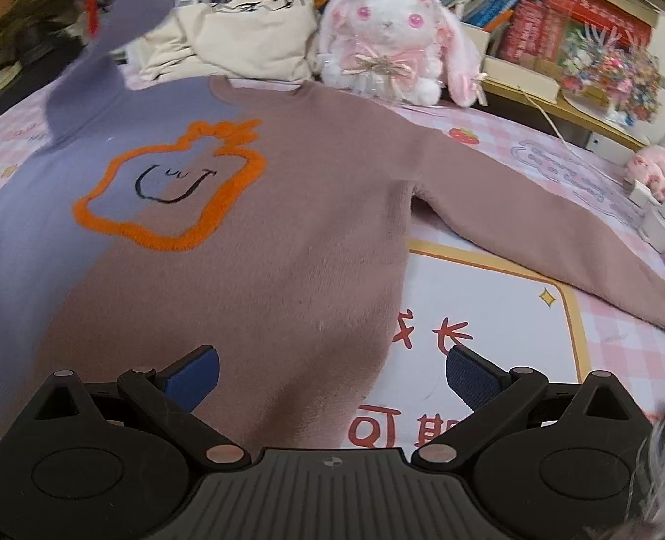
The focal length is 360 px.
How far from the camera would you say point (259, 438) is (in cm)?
14.9

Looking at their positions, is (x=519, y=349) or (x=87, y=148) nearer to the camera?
(x=519, y=349)

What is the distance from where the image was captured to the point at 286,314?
0.19m

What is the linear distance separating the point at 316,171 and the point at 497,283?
164 mm

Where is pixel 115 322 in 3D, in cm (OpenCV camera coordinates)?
(-12.2, 3.0, 17.7)

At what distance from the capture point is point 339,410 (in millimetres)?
163

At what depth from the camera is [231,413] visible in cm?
15.4

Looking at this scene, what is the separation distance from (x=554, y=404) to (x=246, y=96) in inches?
16.67

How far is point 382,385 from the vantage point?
0.18 metres

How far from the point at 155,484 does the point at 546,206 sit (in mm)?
346

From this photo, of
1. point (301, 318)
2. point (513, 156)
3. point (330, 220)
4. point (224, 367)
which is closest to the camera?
point (224, 367)

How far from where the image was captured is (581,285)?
0.23 meters

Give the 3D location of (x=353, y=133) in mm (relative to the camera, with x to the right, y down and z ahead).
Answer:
(21, -133, 334)

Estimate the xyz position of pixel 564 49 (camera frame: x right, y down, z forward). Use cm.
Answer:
(35.9, -33.6, 39.1)

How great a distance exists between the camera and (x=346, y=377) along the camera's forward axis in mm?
171

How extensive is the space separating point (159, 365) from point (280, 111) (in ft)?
0.96

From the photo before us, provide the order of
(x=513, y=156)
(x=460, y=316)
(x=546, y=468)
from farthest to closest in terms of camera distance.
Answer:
(x=513, y=156) → (x=460, y=316) → (x=546, y=468)

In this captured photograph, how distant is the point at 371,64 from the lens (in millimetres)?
393

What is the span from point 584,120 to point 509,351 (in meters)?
0.46

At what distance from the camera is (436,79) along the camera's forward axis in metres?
0.40

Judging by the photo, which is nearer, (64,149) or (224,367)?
(224,367)

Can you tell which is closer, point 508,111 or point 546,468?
point 546,468

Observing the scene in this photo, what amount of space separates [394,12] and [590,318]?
37.3 centimetres
